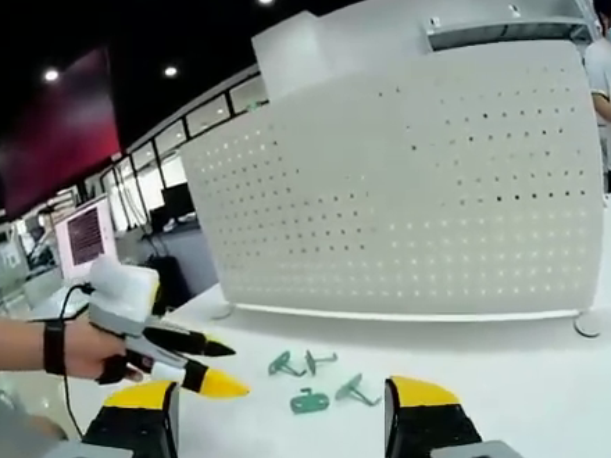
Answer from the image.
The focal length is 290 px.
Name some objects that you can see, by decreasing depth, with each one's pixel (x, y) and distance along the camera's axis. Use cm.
1. black computer monitor: [178, 200], 296.0 cm
2. black computer monitor: [160, 217], 288.1 cm
3. green plastic part: [281, 364], 39.4 cm
4. white pegboard: [467, 179], 30.7 cm
5. green plastic part: [350, 389], 30.7 cm
6. green plastic part: [308, 401], 30.1 cm
7. black wristband: [53, 331], 22.2 cm

